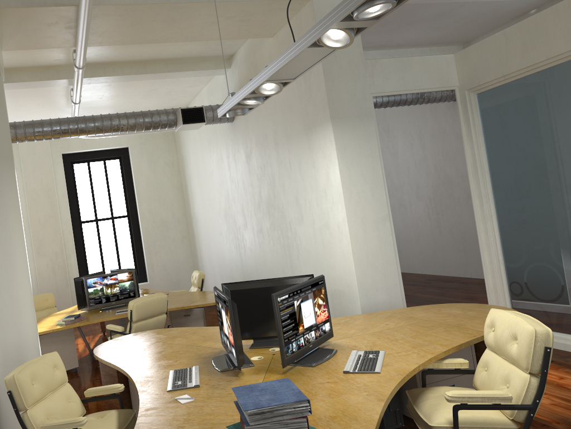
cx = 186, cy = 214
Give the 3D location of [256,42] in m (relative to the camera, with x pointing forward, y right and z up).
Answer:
(7.03, 1.00, 2.44)

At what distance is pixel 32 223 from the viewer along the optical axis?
36.2 feet

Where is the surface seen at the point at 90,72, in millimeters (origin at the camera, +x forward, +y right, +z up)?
(7538, -1473, 2155)

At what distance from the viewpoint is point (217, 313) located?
4210 mm

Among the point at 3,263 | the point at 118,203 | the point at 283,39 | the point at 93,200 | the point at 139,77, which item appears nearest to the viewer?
the point at 3,263

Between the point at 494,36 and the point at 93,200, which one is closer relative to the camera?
the point at 494,36

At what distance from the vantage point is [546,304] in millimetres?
5315

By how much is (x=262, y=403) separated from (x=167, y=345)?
2.50 metres

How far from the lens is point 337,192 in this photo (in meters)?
5.55

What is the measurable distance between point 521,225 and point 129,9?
4.86 m

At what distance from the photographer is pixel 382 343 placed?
3.75 meters

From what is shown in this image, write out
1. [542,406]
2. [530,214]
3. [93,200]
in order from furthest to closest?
1. [93,200]
2. [530,214]
3. [542,406]

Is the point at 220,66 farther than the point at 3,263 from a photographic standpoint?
Yes

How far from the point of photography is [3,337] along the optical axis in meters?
4.78

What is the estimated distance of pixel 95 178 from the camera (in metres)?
19.5

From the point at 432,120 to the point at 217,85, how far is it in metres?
4.80

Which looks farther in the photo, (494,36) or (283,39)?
(283,39)

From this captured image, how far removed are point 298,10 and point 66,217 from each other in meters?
7.39

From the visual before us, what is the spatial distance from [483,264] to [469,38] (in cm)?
510

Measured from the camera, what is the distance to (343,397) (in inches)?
111

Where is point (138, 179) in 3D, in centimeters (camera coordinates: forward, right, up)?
(1191, -117, 84)

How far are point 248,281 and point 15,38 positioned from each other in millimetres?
3648

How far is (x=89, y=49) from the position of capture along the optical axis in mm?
6822
